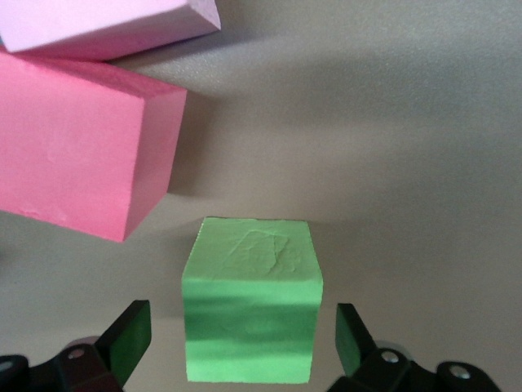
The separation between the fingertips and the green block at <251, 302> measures 3.7 cm.
